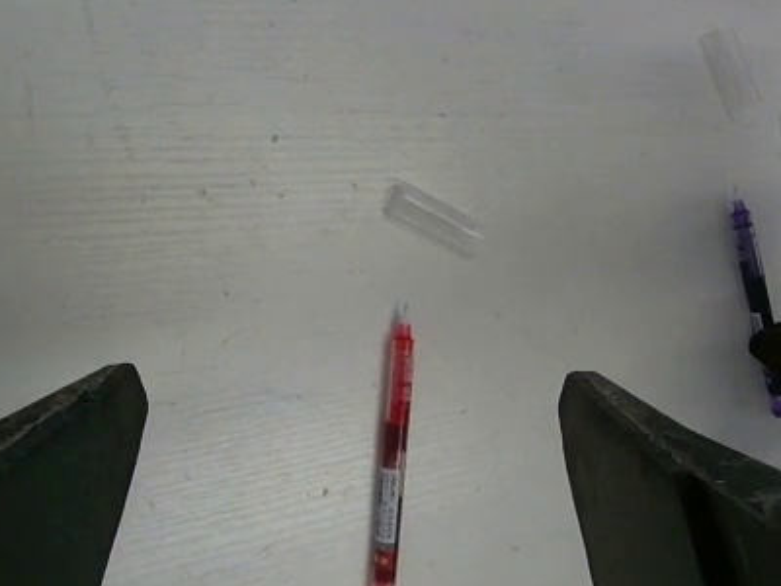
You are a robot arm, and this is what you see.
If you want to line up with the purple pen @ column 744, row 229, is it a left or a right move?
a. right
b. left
a
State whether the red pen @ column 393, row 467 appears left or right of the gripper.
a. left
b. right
b
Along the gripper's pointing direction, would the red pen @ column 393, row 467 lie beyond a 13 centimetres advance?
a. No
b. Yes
a
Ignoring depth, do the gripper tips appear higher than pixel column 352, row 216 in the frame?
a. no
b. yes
a
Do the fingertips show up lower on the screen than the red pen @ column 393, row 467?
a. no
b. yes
a
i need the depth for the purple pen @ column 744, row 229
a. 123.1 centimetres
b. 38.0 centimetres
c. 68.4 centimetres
b
